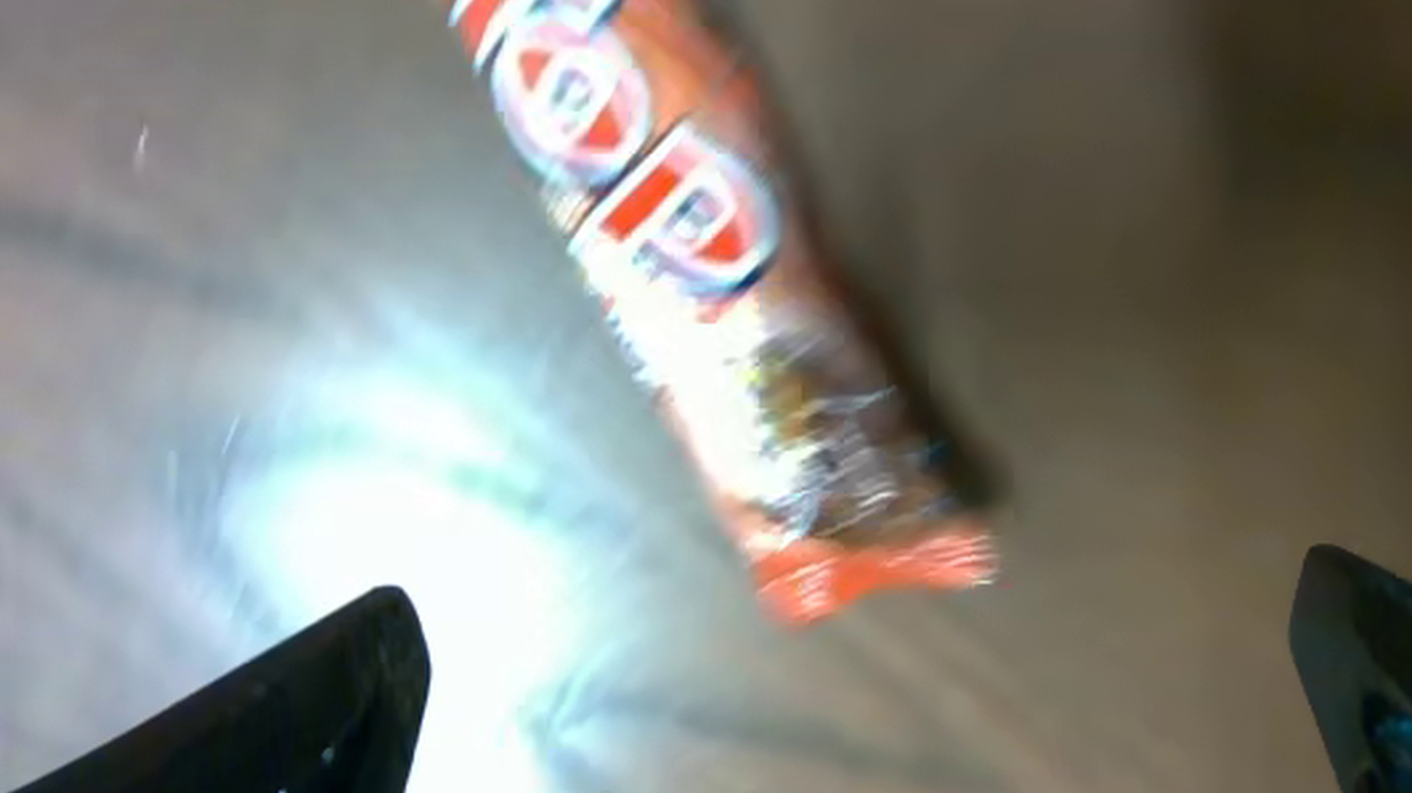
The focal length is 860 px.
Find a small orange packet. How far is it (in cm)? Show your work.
Location: (622, 86)
Edge pixels: (593, 289), (784, 185)
Size in pixels = sqrt((784 - 593)^2 + (289 - 185)^2) = 217 px
Physical size: about 4.5 cm
Depth = focal length * physical size / size in pixels = 860 * 4.5 / 217 = 17.8 cm
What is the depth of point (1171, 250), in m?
0.195
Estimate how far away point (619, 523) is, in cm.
19.5
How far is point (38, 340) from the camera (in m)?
0.184
